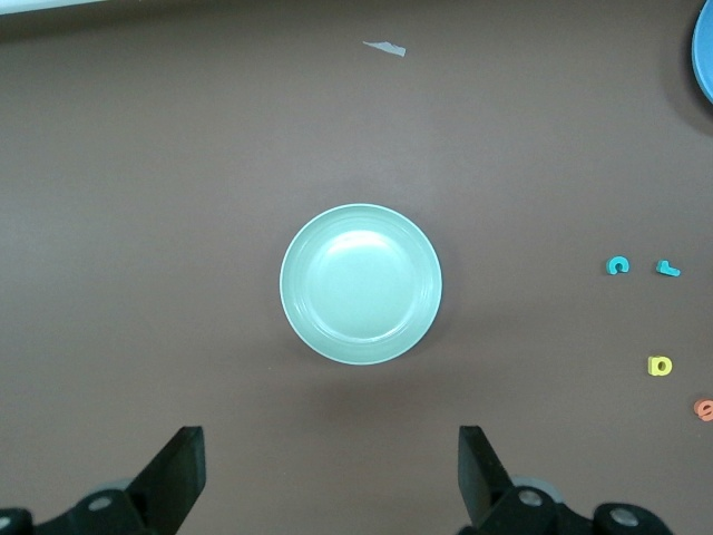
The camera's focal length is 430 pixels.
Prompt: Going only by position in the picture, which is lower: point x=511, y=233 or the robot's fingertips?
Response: The robot's fingertips are lower in the picture.

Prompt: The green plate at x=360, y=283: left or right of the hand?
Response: Confirmed: right.

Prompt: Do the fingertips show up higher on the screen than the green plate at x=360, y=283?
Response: No.

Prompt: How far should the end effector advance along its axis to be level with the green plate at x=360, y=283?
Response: 38.2 centimeters.

